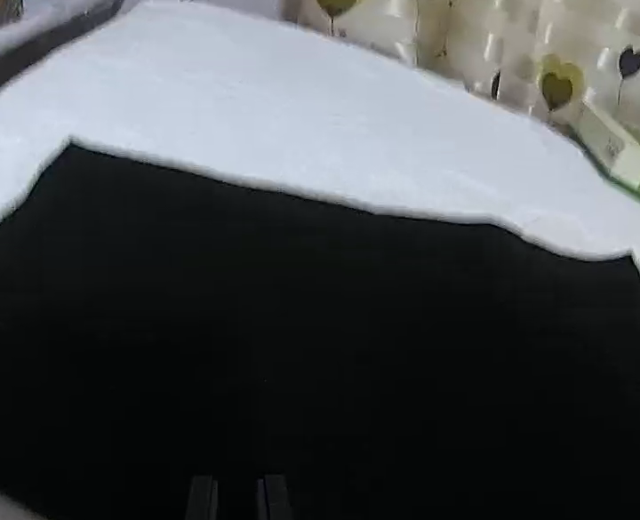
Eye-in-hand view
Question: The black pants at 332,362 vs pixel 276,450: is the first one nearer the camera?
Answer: no

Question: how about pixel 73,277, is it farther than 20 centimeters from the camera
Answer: no

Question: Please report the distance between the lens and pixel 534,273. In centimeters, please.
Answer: I'd estimate 23.7 centimeters.

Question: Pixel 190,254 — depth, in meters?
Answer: Close to 0.189 meters.

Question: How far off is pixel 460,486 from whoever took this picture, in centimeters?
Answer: Looks like 14.7 centimeters.

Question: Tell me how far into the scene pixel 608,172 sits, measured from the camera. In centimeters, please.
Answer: Estimated at 49.5 centimeters.

